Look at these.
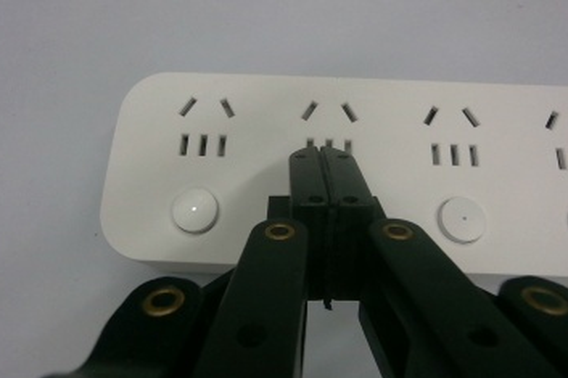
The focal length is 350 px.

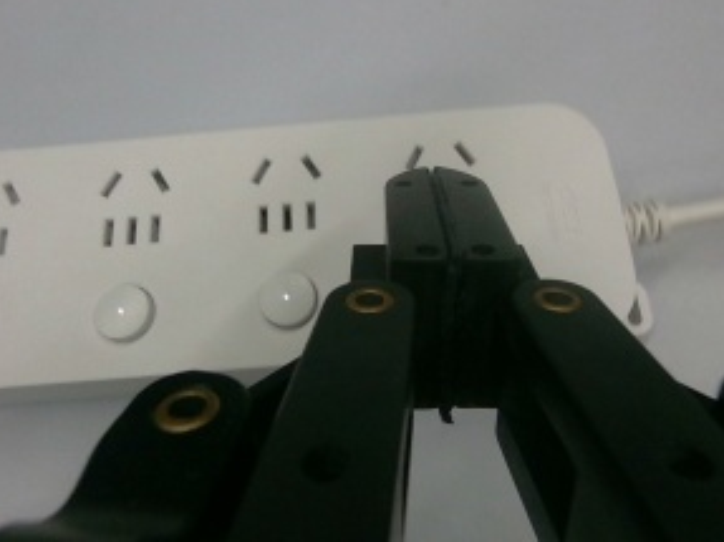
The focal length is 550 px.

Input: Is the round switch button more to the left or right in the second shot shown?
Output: Left
